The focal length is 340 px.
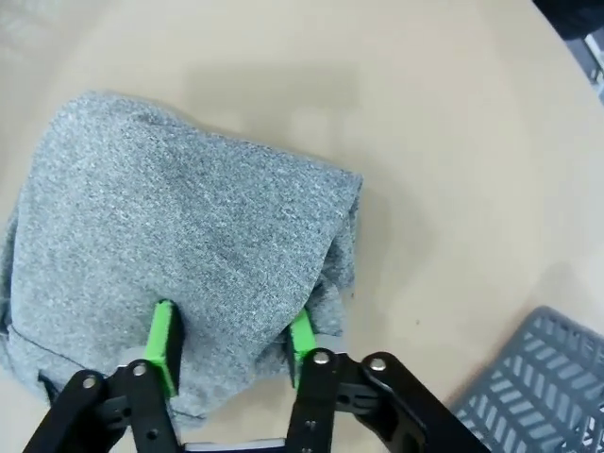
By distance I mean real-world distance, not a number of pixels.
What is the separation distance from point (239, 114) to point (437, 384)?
0.628ft

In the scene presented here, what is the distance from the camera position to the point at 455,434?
2.76 inches

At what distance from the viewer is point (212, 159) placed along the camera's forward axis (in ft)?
0.41

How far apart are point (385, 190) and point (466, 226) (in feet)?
0.17

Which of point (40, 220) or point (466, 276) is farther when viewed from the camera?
point (466, 276)

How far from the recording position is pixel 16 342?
130 millimetres

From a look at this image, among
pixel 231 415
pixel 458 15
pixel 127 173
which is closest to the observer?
pixel 127 173

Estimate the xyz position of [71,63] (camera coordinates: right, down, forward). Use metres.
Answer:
(-0.115, -0.085, 0.129)

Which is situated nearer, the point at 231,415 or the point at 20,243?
the point at 20,243

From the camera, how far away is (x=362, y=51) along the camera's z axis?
14.3 cm

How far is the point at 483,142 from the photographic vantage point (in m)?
0.16

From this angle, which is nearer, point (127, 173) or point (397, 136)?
point (127, 173)

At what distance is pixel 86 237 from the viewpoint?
4.73 inches

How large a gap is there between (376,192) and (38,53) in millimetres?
194

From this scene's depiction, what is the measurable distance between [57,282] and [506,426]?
0.808 ft

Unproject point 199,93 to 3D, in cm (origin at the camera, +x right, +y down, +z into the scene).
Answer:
(-4.5, -6.3, 14.1)

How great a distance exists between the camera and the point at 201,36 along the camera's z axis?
0.441 ft

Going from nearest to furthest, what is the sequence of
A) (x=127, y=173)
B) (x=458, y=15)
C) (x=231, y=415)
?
(x=127, y=173) → (x=458, y=15) → (x=231, y=415)

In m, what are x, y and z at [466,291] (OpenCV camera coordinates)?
(0.093, 0.032, 0.176)

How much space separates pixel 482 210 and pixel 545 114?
0.07m

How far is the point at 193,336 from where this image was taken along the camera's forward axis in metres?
0.13

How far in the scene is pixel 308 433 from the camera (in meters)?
0.07

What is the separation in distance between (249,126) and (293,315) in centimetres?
8.3
